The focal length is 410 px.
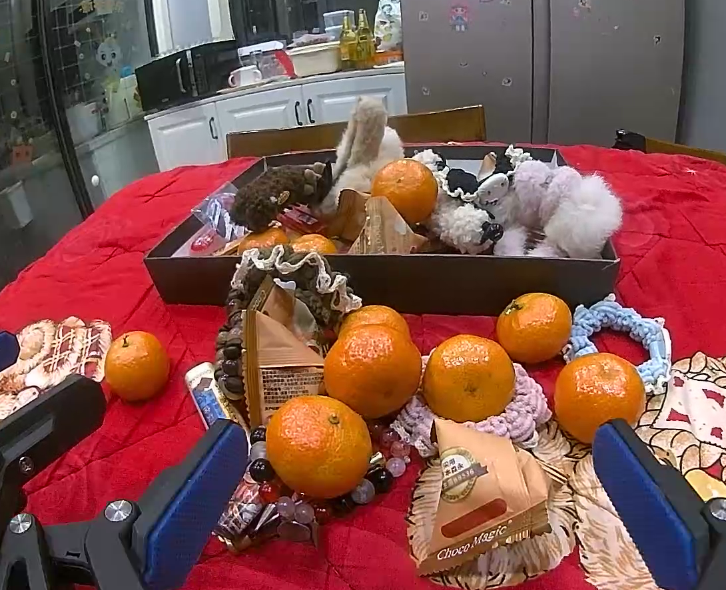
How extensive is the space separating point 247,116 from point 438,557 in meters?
1.905

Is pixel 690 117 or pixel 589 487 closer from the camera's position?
pixel 589 487

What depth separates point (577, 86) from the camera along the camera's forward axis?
100.3 centimetres

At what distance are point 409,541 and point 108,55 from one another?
2294mm

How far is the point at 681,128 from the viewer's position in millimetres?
990

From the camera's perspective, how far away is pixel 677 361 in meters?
0.171

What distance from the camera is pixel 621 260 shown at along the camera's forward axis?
25.3 cm

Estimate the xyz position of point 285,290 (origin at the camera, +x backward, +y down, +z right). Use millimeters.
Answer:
(-207, -2, -40)

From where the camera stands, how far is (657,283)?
22.6 cm

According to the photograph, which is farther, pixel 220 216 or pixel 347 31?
pixel 347 31

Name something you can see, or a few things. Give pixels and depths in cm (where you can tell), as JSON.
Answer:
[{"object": "pink knitted scrunchie", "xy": [524, 407], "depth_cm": 15.9}, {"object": "blue knitted ring", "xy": [621, 327]}, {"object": "Choco Magic packet", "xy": [484, 507], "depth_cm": 11.1}]

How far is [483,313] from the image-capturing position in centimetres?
22.8

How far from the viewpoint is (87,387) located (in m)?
0.110

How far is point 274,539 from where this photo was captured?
13.9 cm

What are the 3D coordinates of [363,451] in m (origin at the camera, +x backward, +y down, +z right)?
(-0.138, 0.055, -0.001)

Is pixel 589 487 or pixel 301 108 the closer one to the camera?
pixel 589 487

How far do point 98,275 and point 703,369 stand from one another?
0.495 meters

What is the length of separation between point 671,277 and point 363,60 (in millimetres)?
1655
